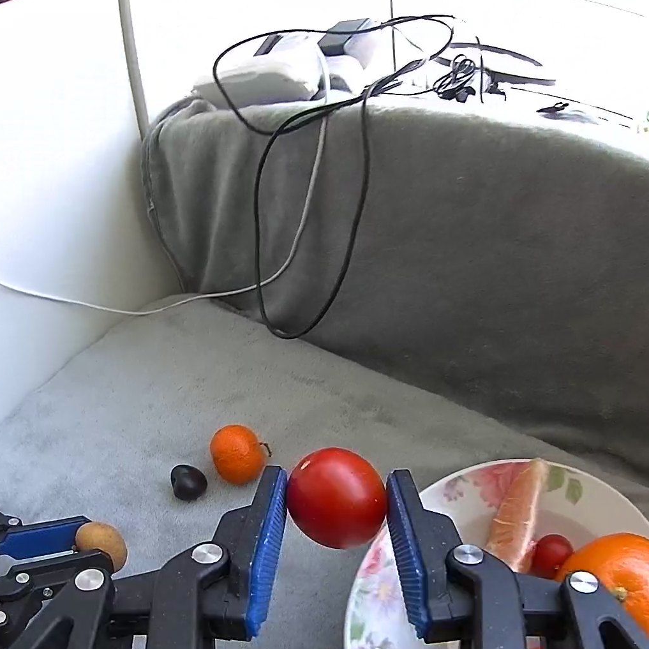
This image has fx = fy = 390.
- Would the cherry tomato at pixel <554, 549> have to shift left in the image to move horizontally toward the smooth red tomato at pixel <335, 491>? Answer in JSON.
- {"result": "yes"}
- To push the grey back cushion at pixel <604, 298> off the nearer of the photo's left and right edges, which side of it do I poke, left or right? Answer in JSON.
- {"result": "left"}
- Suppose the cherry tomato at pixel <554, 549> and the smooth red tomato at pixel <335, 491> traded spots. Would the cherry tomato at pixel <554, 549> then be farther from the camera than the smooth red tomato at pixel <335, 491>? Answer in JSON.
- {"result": "no"}
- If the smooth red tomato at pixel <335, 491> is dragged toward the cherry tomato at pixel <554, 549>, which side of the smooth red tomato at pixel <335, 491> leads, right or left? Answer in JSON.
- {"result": "right"}
